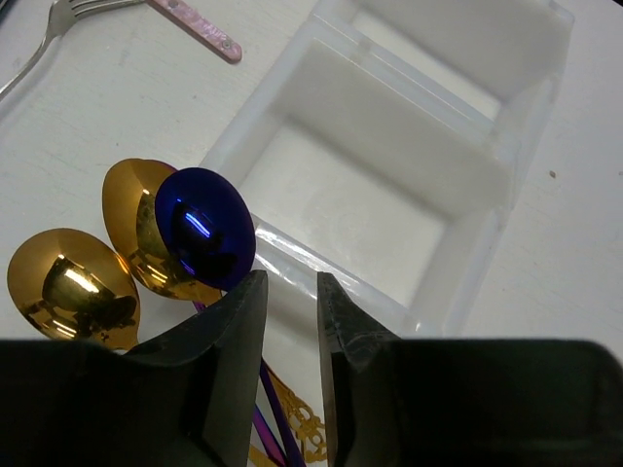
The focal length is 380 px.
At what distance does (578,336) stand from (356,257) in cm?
18.9

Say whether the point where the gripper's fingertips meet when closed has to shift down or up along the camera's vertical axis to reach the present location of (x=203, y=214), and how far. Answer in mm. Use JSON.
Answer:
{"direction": "up", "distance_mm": 26}

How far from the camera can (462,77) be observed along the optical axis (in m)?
0.315

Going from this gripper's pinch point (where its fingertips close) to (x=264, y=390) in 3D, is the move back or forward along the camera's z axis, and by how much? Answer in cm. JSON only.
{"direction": "forward", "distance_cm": 4.9}

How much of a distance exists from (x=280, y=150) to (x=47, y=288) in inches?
6.71

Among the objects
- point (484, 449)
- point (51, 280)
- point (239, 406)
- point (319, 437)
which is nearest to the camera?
point (484, 449)

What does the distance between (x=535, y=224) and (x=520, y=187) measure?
0.033 meters

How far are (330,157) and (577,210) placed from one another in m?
0.217

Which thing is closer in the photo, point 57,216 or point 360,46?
point 360,46

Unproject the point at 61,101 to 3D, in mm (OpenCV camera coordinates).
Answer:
(-158, -89, 247)

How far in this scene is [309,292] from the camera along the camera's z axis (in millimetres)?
178

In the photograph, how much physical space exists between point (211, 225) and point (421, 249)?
174 millimetres

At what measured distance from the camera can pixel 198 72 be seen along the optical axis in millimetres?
271

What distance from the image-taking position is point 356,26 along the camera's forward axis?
0.998 feet

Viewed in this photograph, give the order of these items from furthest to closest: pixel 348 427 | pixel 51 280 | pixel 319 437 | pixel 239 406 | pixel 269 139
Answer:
pixel 269 139 > pixel 319 437 > pixel 51 280 > pixel 239 406 > pixel 348 427

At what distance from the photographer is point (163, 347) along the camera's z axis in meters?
0.075

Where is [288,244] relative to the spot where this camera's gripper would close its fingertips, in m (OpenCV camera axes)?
(-0.002, -0.013, 0.031)

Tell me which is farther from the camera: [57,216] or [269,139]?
[269,139]

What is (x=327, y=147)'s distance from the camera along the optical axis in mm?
278

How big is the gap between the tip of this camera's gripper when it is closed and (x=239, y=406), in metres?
0.060

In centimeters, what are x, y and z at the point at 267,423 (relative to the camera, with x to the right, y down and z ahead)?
(-2.0, 10.1, 20.5)

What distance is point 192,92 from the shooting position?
0.876 feet

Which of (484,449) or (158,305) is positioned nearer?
(484,449)

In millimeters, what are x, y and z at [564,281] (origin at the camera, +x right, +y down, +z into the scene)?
(207, 35, 300)

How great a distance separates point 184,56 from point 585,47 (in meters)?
0.365

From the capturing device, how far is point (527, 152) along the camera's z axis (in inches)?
10.46

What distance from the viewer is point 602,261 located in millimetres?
312
